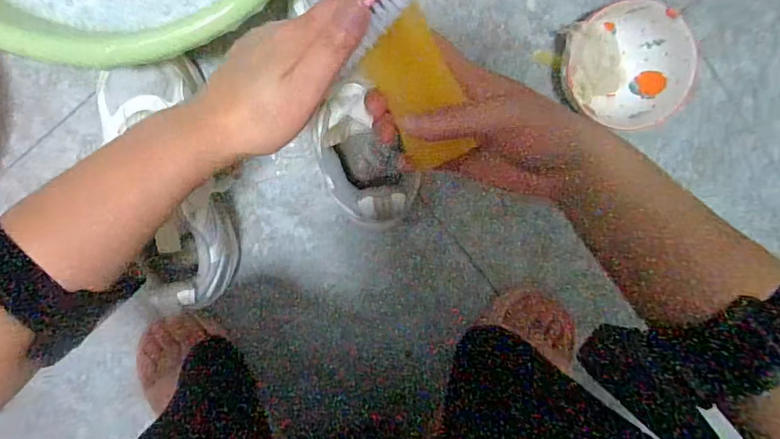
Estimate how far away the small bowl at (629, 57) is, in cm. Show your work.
Endpoints: (559, 63), (698, 63)
Actual size ≈ 12.9 cm
Size in pixels = 698 − 559 = 139 px
Focal length ≈ 490 px
Depth = focal length × actual size ÷ size in pixels = 490 × 12.9 ÷ 139 = 45.5 cm
